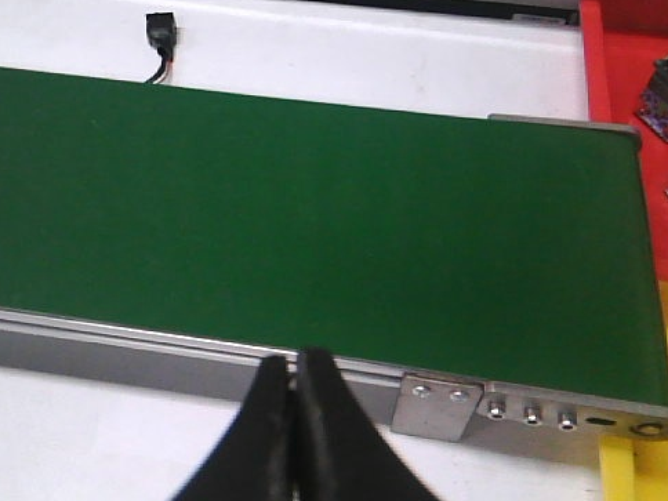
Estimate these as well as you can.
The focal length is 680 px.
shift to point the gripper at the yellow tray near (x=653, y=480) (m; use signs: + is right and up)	[+0.165, -0.156]
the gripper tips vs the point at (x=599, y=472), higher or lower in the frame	higher
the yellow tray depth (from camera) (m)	0.321
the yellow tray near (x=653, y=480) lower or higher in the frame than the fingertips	lower
